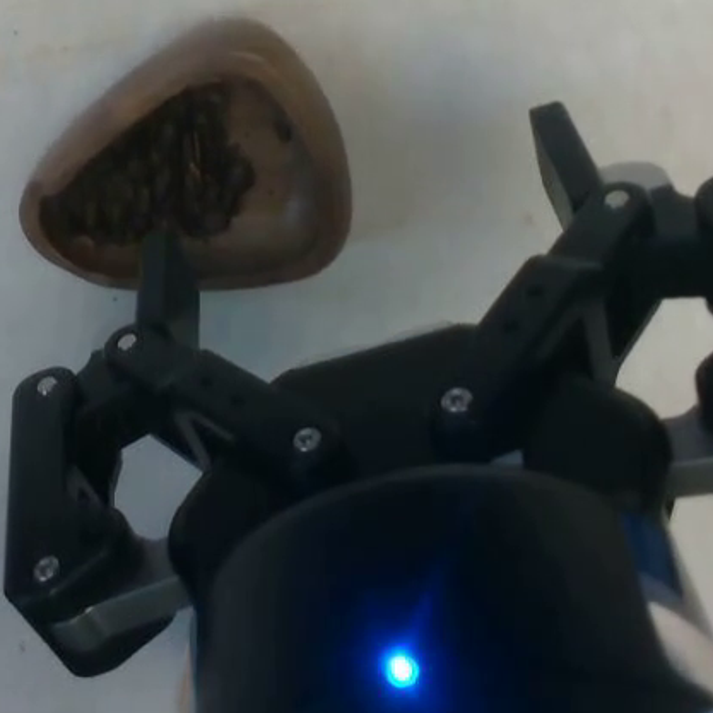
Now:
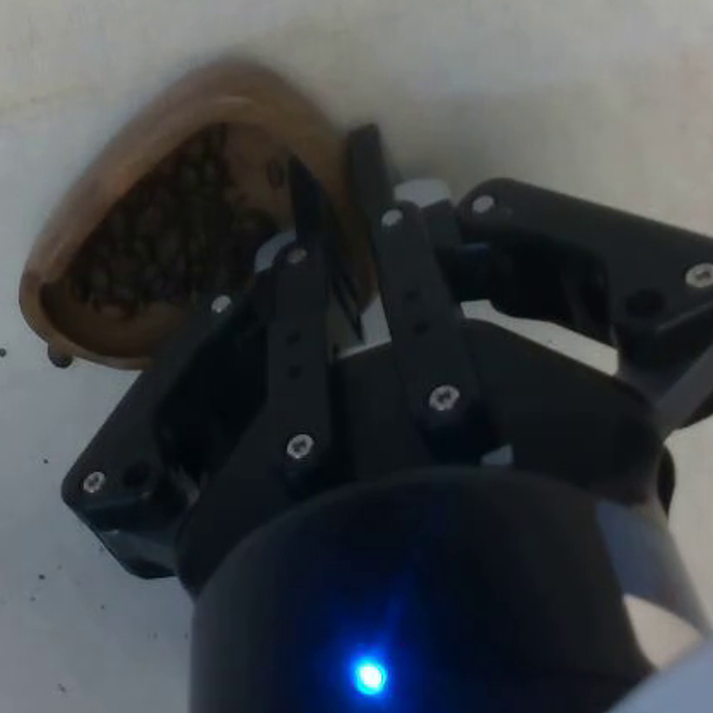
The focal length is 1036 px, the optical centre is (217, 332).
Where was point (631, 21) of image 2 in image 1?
[602, 3]
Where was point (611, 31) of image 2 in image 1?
[585, 11]
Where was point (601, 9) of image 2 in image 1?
out of view
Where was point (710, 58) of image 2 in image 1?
[666, 41]
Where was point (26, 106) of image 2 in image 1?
[55, 54]
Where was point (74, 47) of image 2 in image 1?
out of view
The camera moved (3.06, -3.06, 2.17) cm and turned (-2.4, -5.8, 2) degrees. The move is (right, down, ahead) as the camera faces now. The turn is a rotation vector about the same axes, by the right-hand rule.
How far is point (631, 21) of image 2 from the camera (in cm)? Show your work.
Match in image 1: (602, 3)
Lens distortion: small
Without the rotation = (602, 3) rotated by (2.4, 5.8, -2) degrees = (720, -77)
Disparity in y = -77 - 21 = -98 px
Pixels from centre = -77 - 332 = -409 px
Depth = (focal length * move down - pixels from centre * move ahead) / disparity = (1036 * (-3.06) - (-409) * 2.17) / (-98) = (-3170.16 - (-887.53)) / (-98) = -2282.63 / (-98) = 23.3 cm
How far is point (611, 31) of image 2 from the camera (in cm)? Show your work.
Match in image 1: (585, 11)
Lens distortion: small
Without the rotation = (585, 11) rotated by (2.4, 5.8, -2) degrees = (701, -67)
Disparity in y = -67 - 31 = -98 px
Pixels from centre = -67 - 332 = -399 px
Depth = (focal length * move down - pixels from centre * move ahead) / disparity = (1036 * (-3.06) - (-399) * 2.17) / (-98) = (-3170.16 - (-865.83)) / (-98) = -2304.33 / (-98) = 23.5 cm
